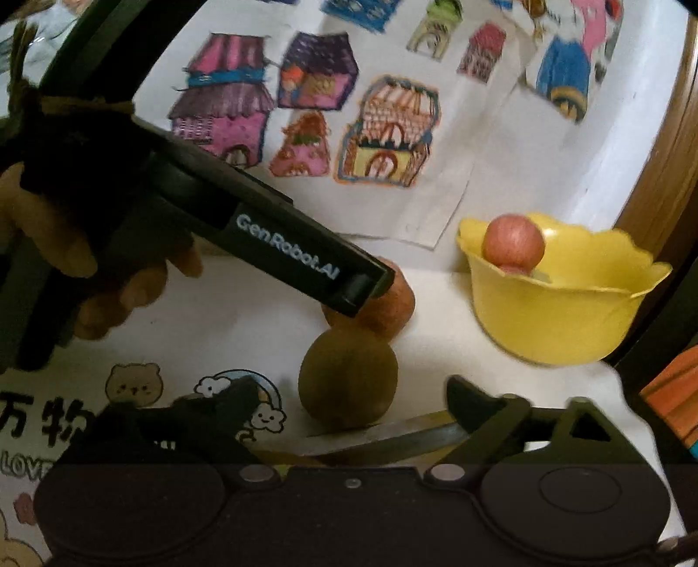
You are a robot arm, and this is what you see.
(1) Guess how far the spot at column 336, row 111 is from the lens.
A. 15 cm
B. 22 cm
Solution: B
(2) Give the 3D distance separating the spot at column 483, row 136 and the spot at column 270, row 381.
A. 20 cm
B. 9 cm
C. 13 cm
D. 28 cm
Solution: D
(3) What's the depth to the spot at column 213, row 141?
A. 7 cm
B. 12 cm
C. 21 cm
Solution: C
